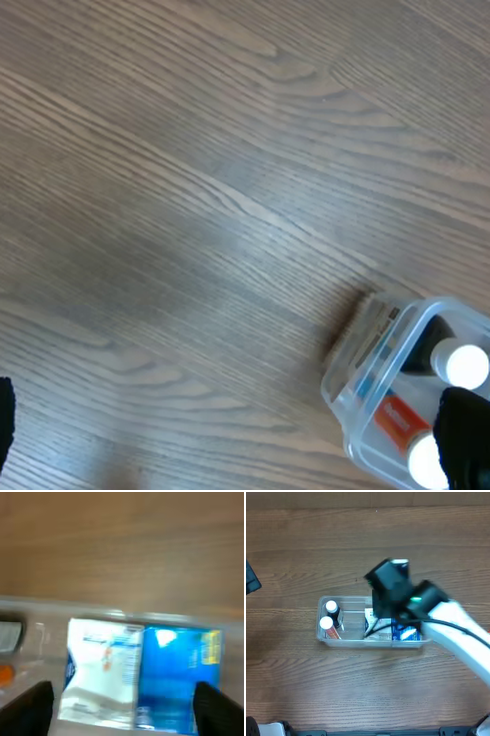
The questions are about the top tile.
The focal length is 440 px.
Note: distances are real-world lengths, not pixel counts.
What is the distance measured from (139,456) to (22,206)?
0.767 feet

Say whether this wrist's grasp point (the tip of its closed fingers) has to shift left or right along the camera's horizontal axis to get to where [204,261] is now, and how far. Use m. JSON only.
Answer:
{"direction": "left", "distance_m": 0.029}

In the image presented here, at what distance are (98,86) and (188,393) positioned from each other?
267 mm

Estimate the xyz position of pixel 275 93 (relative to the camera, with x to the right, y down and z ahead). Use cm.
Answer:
(2.5, -12.8, 37.4)

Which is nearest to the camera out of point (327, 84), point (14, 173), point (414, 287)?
point (14, 173)

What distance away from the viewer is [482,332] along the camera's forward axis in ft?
1.35

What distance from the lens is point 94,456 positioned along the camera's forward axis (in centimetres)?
37.0

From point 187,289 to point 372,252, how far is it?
16.6 cm

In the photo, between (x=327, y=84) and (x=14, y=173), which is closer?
(x=14, y=173)

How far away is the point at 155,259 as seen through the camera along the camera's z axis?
0.37 meters

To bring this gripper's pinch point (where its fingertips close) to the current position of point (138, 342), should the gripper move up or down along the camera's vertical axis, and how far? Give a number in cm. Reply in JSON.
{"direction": "down", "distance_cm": 4.8}

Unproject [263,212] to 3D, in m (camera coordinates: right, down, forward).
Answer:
(0.015, -0.027, 0.379)

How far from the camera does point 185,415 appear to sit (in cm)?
38.1

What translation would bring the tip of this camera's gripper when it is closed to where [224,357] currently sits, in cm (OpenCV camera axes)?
(-1.3, 6.3, 28.8)

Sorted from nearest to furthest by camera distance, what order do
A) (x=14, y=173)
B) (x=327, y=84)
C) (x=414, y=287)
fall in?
(x=14, y=173), (x=327, y=84), (x=414, y=287)

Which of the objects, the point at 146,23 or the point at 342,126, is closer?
the point at 146,23

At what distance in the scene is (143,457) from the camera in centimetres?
37.7

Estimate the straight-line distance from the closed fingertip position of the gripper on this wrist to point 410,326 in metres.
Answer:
0.24

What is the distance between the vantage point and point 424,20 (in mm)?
391

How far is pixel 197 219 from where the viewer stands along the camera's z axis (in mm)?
371

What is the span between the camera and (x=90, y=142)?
1.155ft

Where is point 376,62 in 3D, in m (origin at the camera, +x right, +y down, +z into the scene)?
(0.113, -0.158, 0.387)

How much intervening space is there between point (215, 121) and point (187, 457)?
29.1 cm

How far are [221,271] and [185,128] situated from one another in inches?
4.83

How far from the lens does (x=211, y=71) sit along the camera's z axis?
364mm

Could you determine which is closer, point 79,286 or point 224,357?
point 79,286

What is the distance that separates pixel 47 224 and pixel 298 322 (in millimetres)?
228
